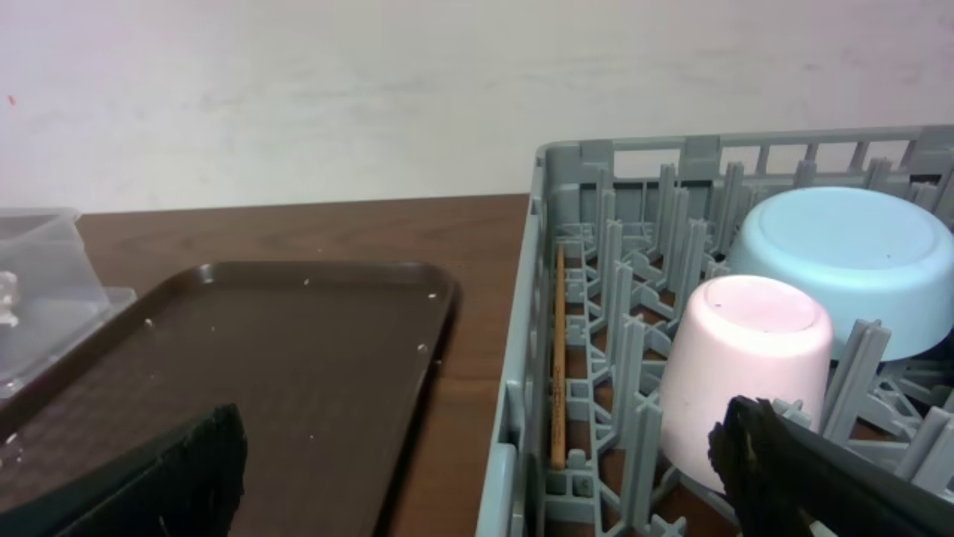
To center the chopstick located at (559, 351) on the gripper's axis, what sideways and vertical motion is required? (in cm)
Shift 5.8 centimetres right and 11.9 centimetres down.
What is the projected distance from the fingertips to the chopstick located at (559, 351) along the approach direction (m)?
About 0.205 metres along the axis.
